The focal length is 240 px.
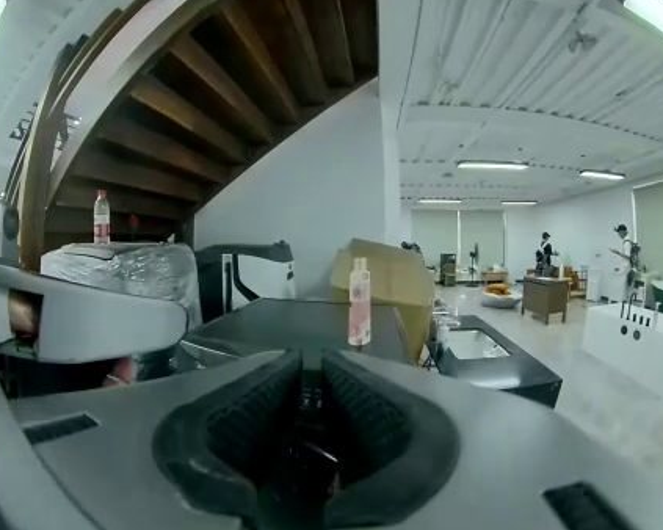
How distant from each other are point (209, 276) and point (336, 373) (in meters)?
1.544

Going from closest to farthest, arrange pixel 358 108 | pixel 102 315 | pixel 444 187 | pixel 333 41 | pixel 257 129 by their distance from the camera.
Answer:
pixel 102 315 → pixel 333 41 → pixel 257 129 → pixel 358 108 → pixel 444 187

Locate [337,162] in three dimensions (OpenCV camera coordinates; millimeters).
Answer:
(59, -824, 1793)

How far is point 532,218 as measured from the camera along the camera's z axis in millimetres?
4246

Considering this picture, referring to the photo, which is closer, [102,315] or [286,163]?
[102,315]

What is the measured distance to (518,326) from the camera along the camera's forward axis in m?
3.372

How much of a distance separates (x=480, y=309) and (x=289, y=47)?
522.7 centimetres

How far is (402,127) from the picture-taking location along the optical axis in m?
2.355

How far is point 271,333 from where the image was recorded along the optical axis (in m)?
0.653

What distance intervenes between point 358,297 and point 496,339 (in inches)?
46.59

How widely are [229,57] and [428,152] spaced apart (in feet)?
11.084

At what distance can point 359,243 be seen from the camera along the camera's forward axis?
1826 millimetres

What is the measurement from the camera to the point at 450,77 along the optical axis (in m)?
1.671

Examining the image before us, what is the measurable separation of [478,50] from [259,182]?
2147mm

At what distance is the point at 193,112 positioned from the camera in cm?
108.2

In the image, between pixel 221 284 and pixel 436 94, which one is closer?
pixel 221 284

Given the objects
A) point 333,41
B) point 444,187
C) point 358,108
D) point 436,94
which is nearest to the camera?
point 333,41

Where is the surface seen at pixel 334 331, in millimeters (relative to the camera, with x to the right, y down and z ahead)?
(10, 193, 681)

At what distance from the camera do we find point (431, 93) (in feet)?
6.401

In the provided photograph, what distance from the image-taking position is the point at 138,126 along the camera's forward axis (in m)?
0.932

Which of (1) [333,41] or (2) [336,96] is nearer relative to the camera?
(1) [333,41]

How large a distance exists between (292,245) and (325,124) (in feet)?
3.449

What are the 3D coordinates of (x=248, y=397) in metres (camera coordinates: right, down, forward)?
(-0.028, 0.046, 0.074)
